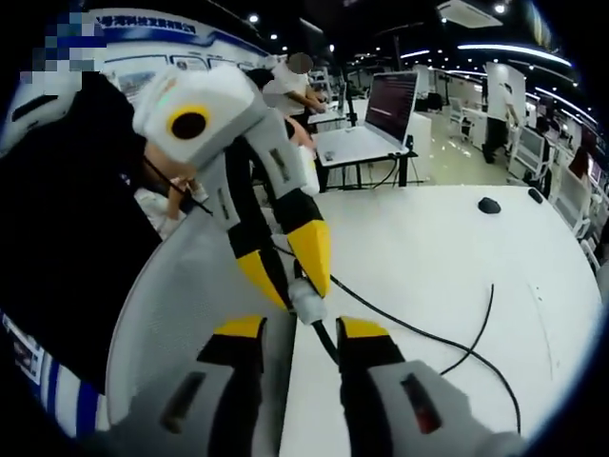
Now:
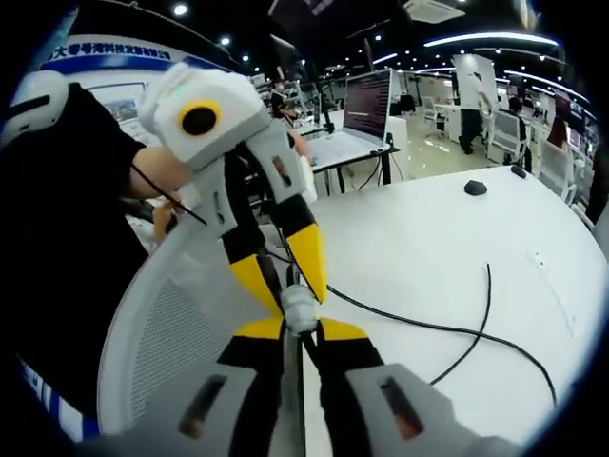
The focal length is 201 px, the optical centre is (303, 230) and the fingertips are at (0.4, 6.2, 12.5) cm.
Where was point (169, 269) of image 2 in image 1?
[180, 258]
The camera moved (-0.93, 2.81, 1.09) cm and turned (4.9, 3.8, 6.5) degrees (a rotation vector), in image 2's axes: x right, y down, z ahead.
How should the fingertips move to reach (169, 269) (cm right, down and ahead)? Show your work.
Same point in image 1: (180, 258)
Lens distortion: large, but it has little effect on this depth
With the camera's turn undone = (180, 258) rotated by (-4.9, -3.8, -6.5) degrees = (164, 293)
Disparity in y = 293 - 269 = 24 px
Pixels from centre = 293 - 230 = 63 px
Depth = (focal length * move down - pixels from centre * move ahead) / disparity = (201 * 2.81 - 63 * 1.09) / 24 = (564.81 - 68.67) / 24 = 496.14 / 24 = 20.7 cm
Right of the camera ≈ -16.7 cm
Down from the camera ≈ 4.9 cm
From the fingertips = (right, down, depth) - fingertips = (-16.7, 4.9, 20.7) - (0.4, 6.2, 12.5) = (-17.1, -1.3, 8.2) cm
Between the fingers? no
